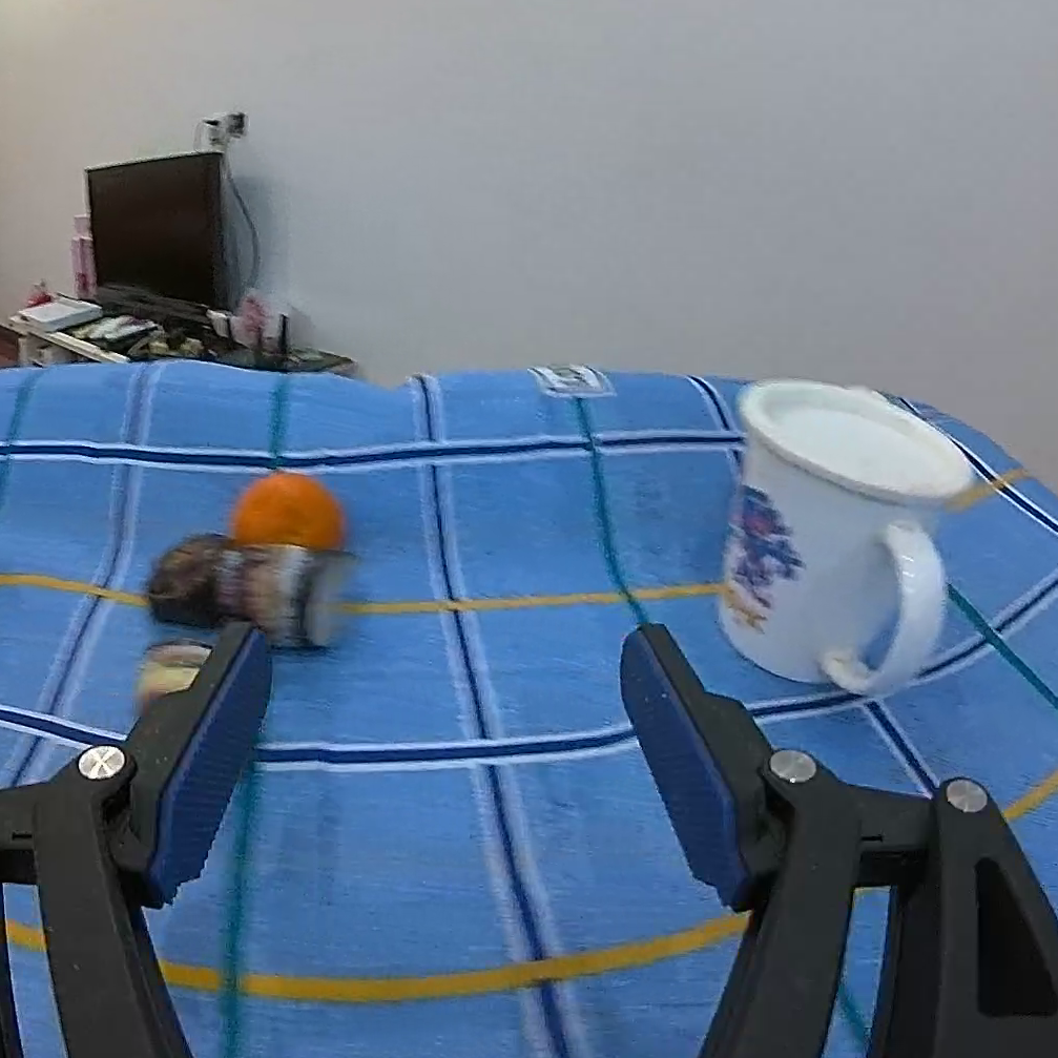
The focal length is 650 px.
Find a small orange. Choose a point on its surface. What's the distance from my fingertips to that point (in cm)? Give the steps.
Where the fingertips would meet: pixel (449, 644), depth ≈ 12.9 cm
Small orange: pixel (286, 506), depth ≈ 26.3 cm
Ahead = object depth - fingertip depth = 26.3 - 12.9 = 13.4 cm
Right of the fingertips ≈ -6.7 cm
Down from the fingertips ≈ -2.0 cm
Total distance = √(ahead² + right² + down²) = √(13.4² + (-6.7)² + (-2.0)²) = 15.1 cm
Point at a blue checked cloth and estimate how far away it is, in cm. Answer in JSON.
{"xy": [478, 915], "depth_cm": 14.2}
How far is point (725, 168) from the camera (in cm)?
96.2
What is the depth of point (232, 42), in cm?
147.5
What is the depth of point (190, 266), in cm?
167.3
